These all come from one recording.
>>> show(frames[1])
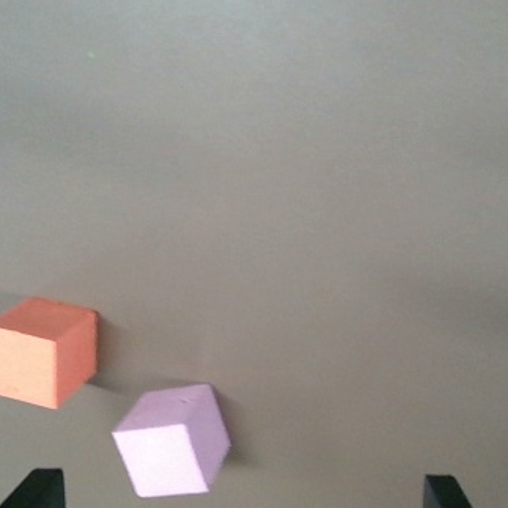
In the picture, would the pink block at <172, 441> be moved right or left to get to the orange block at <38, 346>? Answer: left
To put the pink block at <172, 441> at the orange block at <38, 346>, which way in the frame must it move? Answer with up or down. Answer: up
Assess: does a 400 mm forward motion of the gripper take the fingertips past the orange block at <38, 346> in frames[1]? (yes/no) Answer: yes
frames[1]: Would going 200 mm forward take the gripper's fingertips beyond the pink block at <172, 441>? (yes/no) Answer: no
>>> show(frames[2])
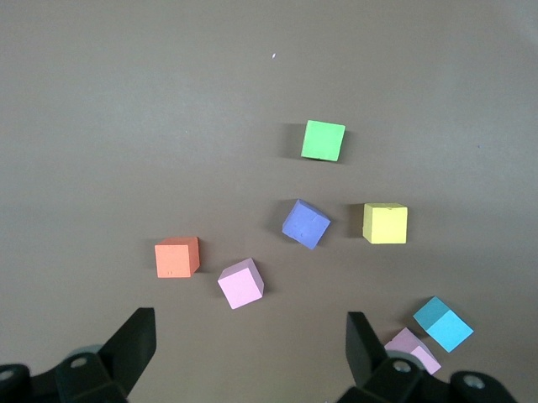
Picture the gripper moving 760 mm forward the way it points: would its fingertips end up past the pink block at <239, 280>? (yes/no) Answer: yes
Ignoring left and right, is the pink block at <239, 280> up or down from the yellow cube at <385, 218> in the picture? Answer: down
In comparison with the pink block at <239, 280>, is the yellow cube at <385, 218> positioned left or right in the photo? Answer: right
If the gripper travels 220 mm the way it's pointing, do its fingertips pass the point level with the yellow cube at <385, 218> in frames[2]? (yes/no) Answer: no
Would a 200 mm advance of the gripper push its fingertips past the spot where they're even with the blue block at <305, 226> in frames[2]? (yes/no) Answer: no
